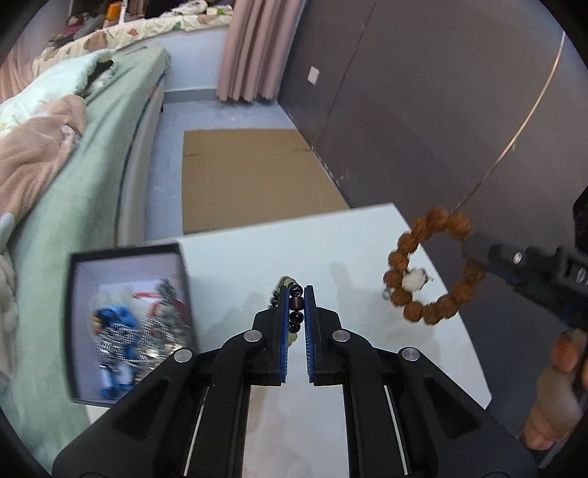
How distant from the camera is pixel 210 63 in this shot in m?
1.126

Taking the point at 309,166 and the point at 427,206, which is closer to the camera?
the point at 427,206

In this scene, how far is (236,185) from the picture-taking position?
0.921 metres

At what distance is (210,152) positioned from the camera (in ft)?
3.310

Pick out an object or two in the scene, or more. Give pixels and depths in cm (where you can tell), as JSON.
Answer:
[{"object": "white worktop", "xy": [342, 243], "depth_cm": 27.5}, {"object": "open black box", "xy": [75, 331]}]

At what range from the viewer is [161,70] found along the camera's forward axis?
81.7cm

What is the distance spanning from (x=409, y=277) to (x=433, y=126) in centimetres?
64.5

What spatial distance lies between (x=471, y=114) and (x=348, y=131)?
0.577 m

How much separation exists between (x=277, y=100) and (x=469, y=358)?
1.848m

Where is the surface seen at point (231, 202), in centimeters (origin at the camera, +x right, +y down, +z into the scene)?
(-24.8, -13.4, 86.4)

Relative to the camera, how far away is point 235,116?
128.1cm

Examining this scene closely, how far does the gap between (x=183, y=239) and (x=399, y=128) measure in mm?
770

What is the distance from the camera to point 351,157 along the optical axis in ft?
3.090

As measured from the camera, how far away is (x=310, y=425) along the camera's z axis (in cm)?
14.7

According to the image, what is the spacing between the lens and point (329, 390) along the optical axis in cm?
17.2

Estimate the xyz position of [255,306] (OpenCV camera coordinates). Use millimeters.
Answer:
(-36, 67, 205)

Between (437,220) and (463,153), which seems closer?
(437,220)

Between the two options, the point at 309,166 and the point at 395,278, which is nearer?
the point at 395,278
